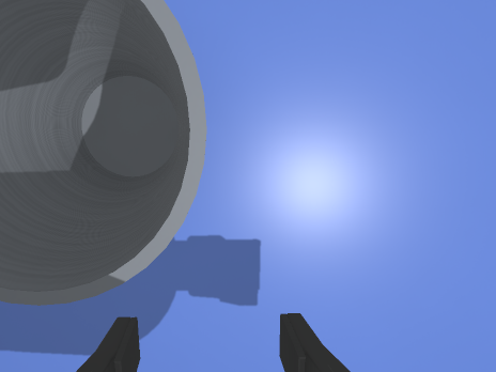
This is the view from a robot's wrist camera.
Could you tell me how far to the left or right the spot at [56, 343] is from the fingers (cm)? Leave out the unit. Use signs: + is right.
-7.8

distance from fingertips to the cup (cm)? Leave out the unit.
9.7

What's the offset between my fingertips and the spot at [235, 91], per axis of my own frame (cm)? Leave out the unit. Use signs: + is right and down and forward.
[1.2, -9.5, 4.1]

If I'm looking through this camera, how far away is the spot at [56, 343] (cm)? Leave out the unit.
21.2

